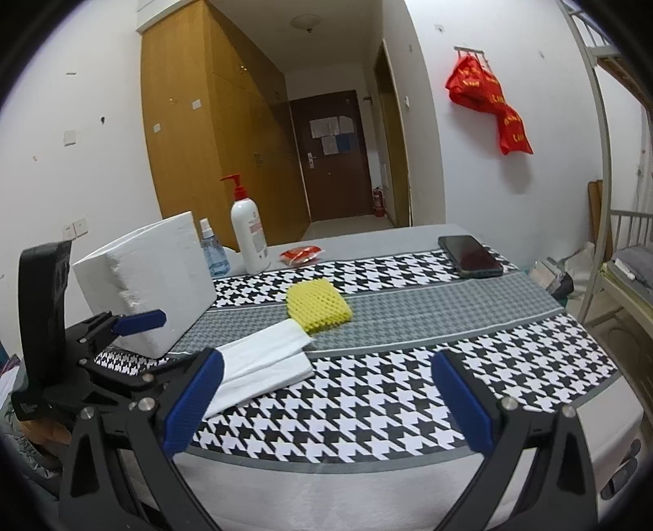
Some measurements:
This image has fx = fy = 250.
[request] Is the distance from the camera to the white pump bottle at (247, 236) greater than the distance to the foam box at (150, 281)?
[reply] yep
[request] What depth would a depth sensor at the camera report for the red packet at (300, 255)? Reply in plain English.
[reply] About 468 mm from the camera.
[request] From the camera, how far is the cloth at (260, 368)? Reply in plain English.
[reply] Somewhere near 234 mm.
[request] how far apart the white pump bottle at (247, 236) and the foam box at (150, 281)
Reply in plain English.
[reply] Straight line: 213 mm.
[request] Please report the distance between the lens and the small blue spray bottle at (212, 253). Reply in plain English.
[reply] I'd say 501 mm.
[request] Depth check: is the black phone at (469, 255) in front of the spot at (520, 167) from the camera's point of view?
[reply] yep
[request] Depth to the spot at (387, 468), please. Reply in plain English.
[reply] I'd say 131 mm.
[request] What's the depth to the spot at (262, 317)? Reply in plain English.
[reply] Somewhere near 337 mm.
